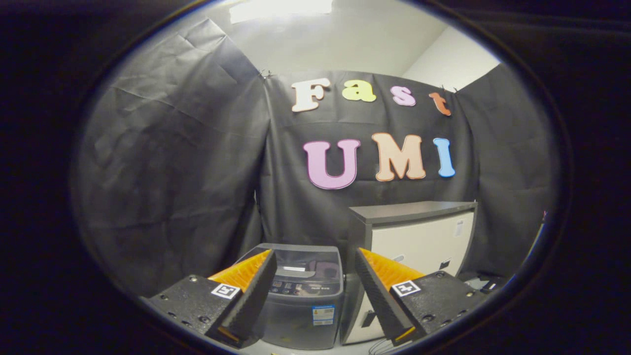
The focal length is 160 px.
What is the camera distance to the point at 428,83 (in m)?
1.015

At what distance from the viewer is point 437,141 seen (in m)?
0.770

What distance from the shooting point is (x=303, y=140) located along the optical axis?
818mm

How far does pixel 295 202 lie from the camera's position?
81.4 centimetres

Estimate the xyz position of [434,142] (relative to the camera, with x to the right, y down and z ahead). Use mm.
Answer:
(694, -287, 773)

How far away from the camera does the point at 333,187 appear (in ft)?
2.632

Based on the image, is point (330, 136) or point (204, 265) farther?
point (330, 136)

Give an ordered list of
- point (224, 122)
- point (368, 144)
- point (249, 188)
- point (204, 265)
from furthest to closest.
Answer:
1. point (368, 144)
2. point (249, 188)
3. point (224, 122)
4. point (204, 265)

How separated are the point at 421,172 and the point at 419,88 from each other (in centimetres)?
76.4

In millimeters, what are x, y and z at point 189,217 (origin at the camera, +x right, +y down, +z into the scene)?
(-391, 116, 357)

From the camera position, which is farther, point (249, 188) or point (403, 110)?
point (403, 110)

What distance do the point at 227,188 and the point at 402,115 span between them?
100.8 cm

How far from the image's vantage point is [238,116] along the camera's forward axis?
61.6cm

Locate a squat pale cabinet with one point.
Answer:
(419, 236)

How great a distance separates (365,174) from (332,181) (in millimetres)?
173

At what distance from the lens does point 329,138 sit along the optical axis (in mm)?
807

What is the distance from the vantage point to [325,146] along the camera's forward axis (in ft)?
2.639

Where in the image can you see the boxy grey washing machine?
(304, 301)

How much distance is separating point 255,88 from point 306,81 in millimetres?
327
